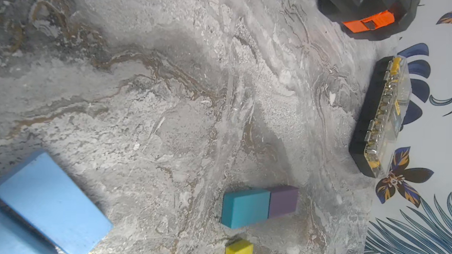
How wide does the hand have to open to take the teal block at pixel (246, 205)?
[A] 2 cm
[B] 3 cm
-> [B]
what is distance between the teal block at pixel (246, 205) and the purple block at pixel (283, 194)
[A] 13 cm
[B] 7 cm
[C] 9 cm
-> [B]
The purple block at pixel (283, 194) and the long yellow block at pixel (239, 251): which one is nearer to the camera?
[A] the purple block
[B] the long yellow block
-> [B]
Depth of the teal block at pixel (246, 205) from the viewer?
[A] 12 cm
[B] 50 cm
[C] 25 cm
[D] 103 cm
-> [C]
